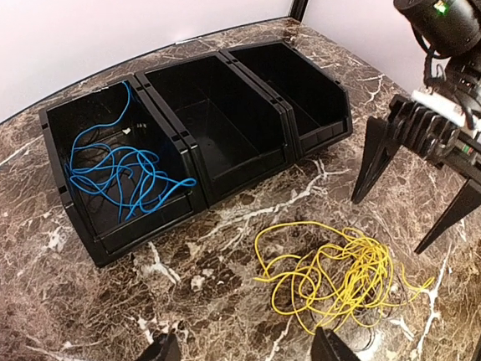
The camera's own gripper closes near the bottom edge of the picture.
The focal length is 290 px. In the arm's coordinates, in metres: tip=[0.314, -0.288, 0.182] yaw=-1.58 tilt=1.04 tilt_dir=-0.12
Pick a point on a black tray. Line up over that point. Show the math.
Black tray: at (232, 126)
Spot straight below the gripper: (210, 360)
Offset right in the image ≈ 0.015 m
Offset up in the image ≈ 0.288 m
Image right, in the arm's axes = (cos(yaw), sin(yaw)) = (cos(-1.58), sin(-1.58)) = (-0.009, -1.000)
Image up, in the arm's axes = (-sin(yaw), cos(yaw)) = (1.000, -0.009)
Move = offset right × image right + offset up × image up = 0.015 × (-0.009, -1.000) + 0.288 × (1.000, -0.009) = (0.288, -0.018) m
Target = tip + move = (0.314, -0.288) + (0.288, -0.018) = (0.602, -0.306) m
Distance to move = √(0.288² + (-0.018)²) = 0.289 m
Lined up before moving (within 0.02 m)? 0.289 ≥ 0.02, so no
